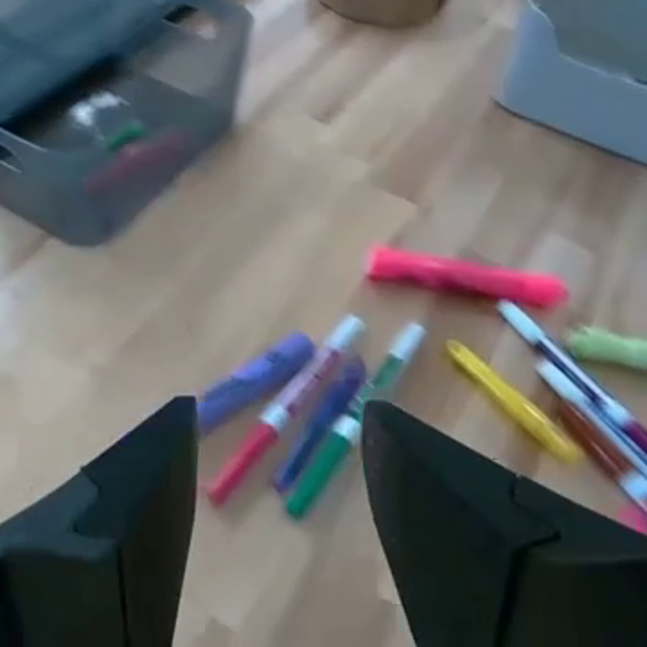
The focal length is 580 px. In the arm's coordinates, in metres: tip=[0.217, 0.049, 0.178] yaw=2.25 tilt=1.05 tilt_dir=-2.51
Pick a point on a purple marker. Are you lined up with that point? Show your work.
Purple marker: pixel (259, 378)
Spot straight below the gripper: (224, 641)
Gap right in the image ≈ 0.014 m
Gap up in the image ≈ 0.121 m
Image right, in the arm's axes = (cos(yaw), sin(yaw)) = (cos(2.25), sin(2.25)) = (-0.628, 0.778)
Image up, in the arm's axes = (-sin(yaw), cos(yaw)) = (-0.778, -0.628)
Move = gap right * image right + gap up * image up = 0.014 * (-0.628, 0.778) + 0.121 * (-0.778, -0.628) = (-0.103, -0.065) m
New position = tip + move = (0.217, 0.049) + (-0.103, -0.065) = (0.114, -0.016) m
Distance to move = sqrt((-0.103)^2 + (-0.065)^2) = 0.122 m
Lined up (within 0.02 m)? 0.122 >= 0.02, so no
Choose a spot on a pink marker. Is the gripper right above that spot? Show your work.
Pink marker: pixel (439, 272)
Spot straight below the gripper: (224, 641)
Gap right in the image ≈ 0.124 m
Gap up in the image ≈ 0.198 m
Image right, in the arm's axes = (cos(yaw), sin(yaw)) = (cos(2.25), sin(2.25)) = (-0.628, 0.778)
Image up, in the arm's axes = (-sin(yaw), cos(yaw)) = (-0.778, -0.628)
Move = gap right * image right + gap up * image up = 0.124 * (-0.628, 0.778) + 0.198 * (-0.778, -0.628) = (-0.232, -0.028) m
New position = tip + move = (0.217, 0.049) + (-0.232, -0.028) = (-0.015, 0.021) m
Distance to move = sqrt((-0.232)^2 + (-0.028)^2) = 0.234 m
Lined up (within 0.02 m)? 0.234 >= 0.02, so no
